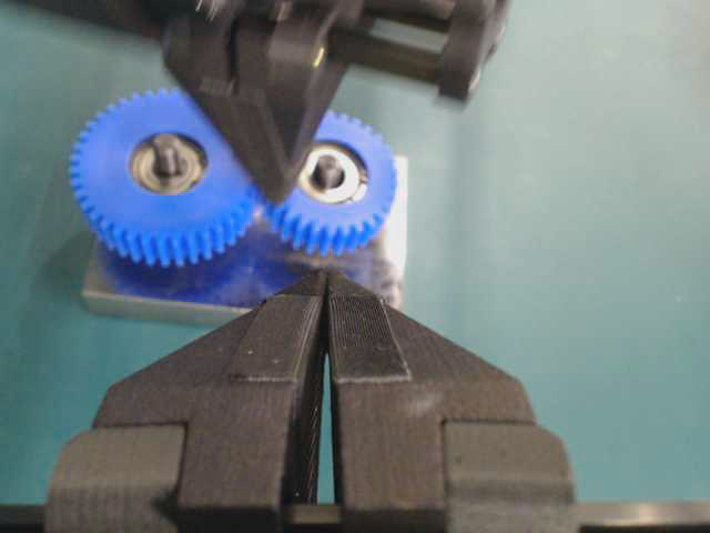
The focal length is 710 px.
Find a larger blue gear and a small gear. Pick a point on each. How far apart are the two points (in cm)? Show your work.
Larger blue gear: at (163, 230), depth ≈ 28.8 cm
Small gear: at (338, 205), depth ≈ 29.4 cm
Gap in the image plane ≈ 7.2 cm
Depth gap = 29.4 − 28.8 = 0.6 cm
Straight-line distance = √(gap in the image plane² + depth gap²) = √(7.2² + 0.6²) = 7.2 cm
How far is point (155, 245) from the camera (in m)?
0.290
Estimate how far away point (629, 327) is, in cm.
36.0
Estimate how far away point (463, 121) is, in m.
0.412
